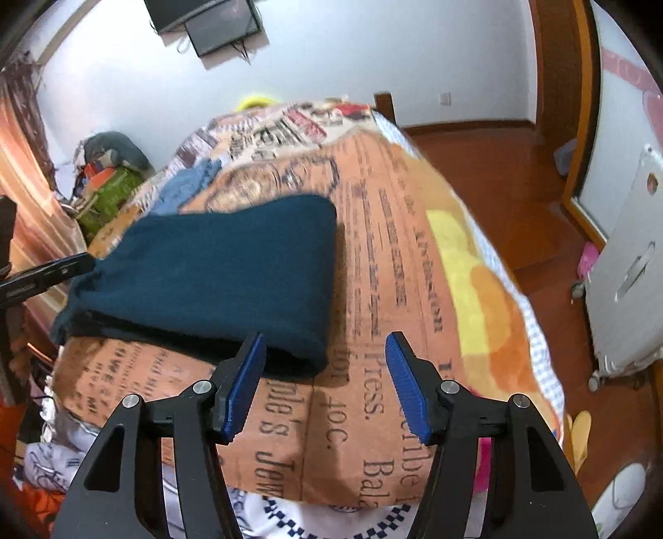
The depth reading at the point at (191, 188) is 51.2 cm.
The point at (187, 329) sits 15.1 cm from the camera.
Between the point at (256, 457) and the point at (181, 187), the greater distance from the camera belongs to the point at (181, 187).
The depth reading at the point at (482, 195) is 103.4 cm.
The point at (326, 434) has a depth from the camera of 13.8 cm.
